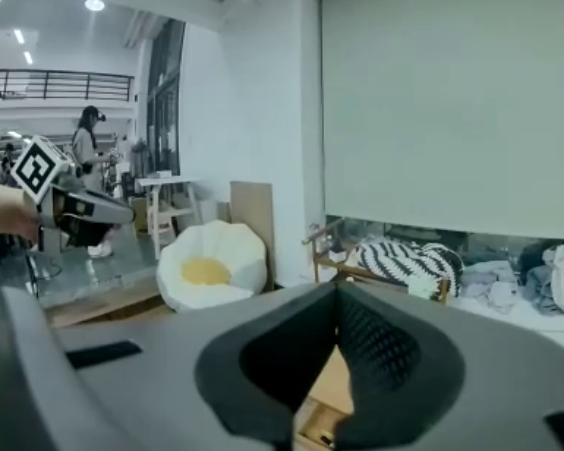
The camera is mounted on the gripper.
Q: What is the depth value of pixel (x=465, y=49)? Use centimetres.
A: 69.9 cm
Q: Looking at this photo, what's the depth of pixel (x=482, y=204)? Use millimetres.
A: 913 mm
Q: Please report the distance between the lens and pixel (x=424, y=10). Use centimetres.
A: 76.3 cm
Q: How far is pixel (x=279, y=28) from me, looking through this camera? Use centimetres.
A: 137.7 cm
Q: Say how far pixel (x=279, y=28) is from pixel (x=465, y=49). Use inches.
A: 55.8 in
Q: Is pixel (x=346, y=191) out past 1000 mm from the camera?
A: Yes
